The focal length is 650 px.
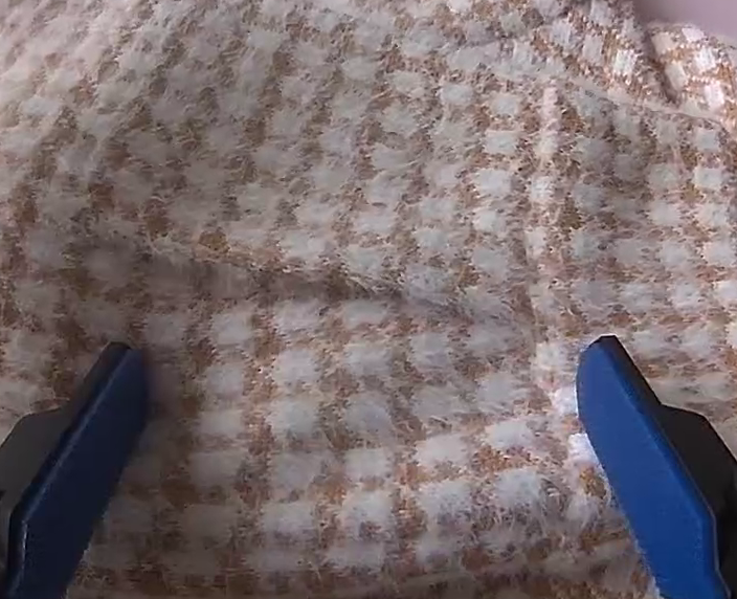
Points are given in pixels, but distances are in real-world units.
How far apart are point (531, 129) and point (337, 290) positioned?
0.067m

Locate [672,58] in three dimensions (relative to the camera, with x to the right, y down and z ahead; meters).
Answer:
(0.101, -0.075, 0.184)

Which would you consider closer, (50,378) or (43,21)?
(50,378)

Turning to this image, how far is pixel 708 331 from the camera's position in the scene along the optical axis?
0.142 metres

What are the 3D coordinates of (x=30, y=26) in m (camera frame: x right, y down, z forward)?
(-0.091, -0.070, 0.145)

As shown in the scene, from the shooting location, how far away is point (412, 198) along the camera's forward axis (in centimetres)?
14.5

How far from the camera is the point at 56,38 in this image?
0.470 feet

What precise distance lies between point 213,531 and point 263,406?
0.026 metres

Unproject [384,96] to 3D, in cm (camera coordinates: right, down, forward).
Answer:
(0.4, -5.1, 15.9)

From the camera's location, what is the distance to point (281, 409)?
12.1 centimetres

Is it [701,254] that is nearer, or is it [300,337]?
[300,337]

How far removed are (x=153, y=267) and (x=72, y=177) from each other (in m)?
0.027

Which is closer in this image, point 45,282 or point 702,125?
point 45,282

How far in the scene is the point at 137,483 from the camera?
0.368 ft

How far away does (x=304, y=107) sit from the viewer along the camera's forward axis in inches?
6.02

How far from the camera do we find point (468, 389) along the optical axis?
129 mm

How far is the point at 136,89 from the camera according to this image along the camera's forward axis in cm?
13.9

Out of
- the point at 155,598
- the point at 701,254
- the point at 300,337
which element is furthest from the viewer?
the point at 701,254

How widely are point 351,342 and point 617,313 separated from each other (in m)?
0.062

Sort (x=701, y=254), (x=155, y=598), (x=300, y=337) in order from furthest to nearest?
(x=701, y=254) → (x=300, y=337) → (x=155, y=598)

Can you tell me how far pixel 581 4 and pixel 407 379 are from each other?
13.5 centimetres

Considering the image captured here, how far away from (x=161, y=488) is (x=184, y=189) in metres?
0.064

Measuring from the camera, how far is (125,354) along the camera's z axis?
0.355 ft
